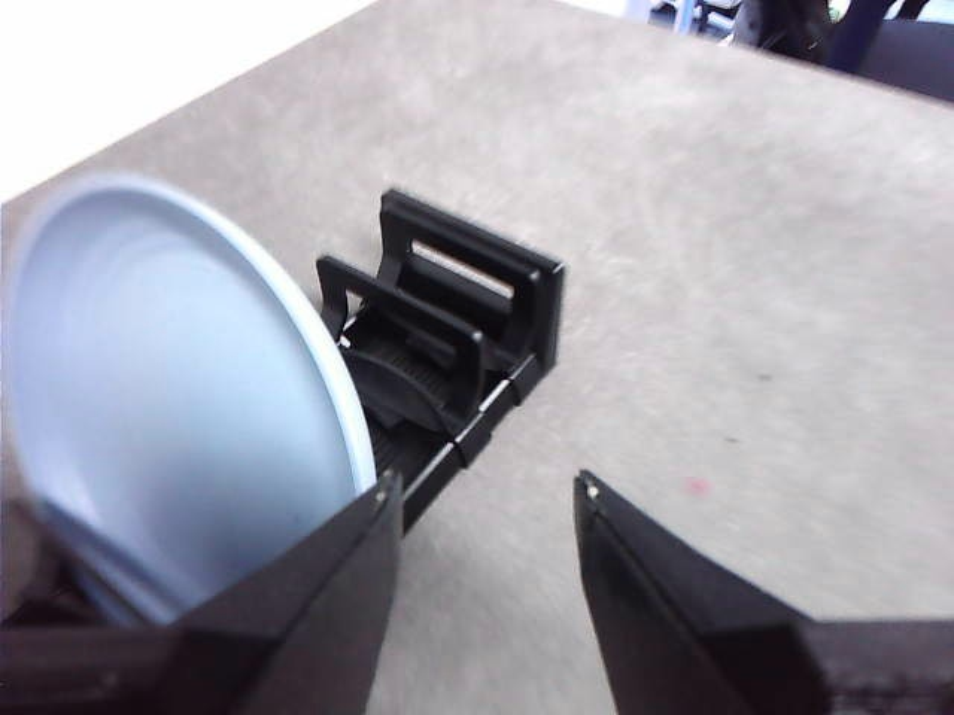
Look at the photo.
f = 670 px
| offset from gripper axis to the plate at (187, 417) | Left 4.5 inches and down 1.6 inches |
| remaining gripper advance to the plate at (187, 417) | 4.7 inches |
